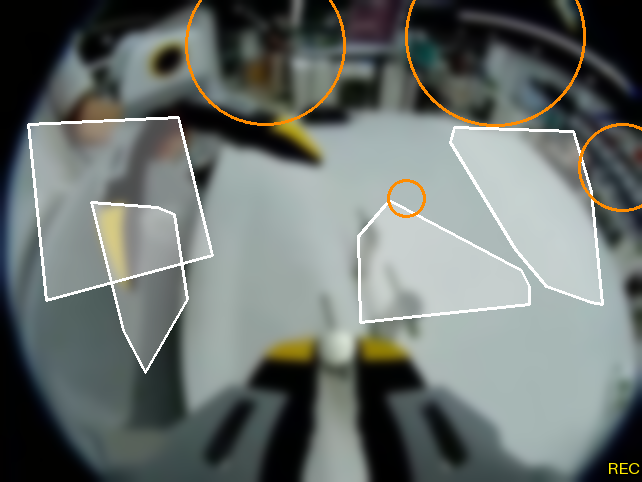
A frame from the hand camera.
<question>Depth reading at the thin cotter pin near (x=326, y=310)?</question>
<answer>176 millimeters.</answer>
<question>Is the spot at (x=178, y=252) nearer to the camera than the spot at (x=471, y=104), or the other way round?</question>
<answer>The spot at (x=178, y=252).</answer>
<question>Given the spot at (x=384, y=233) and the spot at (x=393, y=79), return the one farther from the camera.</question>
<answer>The spot at (x=393, y=79).</answer>
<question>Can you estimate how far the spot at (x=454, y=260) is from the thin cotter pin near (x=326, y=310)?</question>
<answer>152 millimeters.</answer>
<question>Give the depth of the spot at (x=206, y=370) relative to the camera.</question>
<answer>138 millimeters.</answer>
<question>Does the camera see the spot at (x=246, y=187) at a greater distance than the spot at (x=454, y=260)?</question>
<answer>Yep.</answer>
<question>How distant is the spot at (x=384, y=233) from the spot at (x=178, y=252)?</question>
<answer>245 millimeters.</answer>
